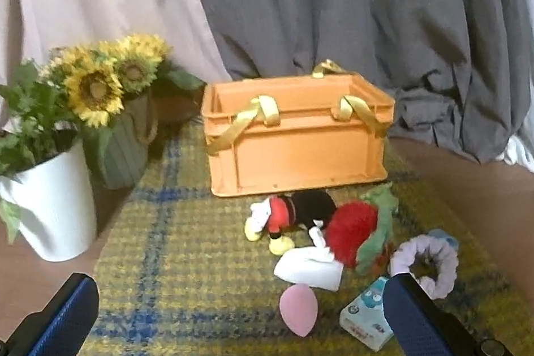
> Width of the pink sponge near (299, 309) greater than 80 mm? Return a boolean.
false
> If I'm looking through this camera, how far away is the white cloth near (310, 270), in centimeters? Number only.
37.9
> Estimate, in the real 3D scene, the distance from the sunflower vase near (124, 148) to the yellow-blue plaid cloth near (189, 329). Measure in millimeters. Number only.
351
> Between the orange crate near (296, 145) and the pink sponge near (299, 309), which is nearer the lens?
pink sponge
